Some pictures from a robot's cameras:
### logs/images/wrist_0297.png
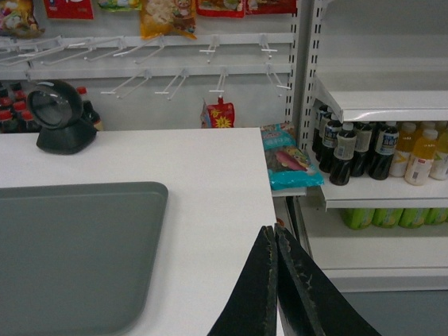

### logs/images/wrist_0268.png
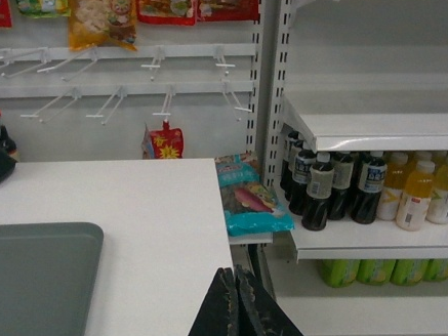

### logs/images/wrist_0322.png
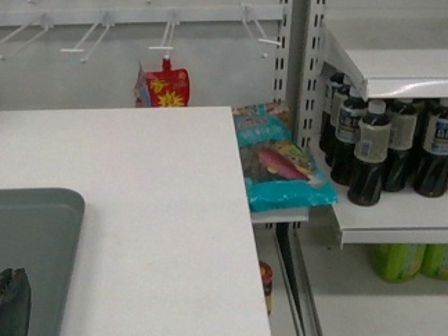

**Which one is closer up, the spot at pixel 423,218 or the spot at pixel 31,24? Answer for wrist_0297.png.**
spot at pixel 31,24

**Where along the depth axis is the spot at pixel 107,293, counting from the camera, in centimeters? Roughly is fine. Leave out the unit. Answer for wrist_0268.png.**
44

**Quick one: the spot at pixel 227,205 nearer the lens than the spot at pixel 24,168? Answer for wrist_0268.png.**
no

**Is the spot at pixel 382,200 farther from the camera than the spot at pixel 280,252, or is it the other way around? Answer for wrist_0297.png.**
spot at pixel 382,200

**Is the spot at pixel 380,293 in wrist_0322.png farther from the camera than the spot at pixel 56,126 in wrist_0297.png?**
yes

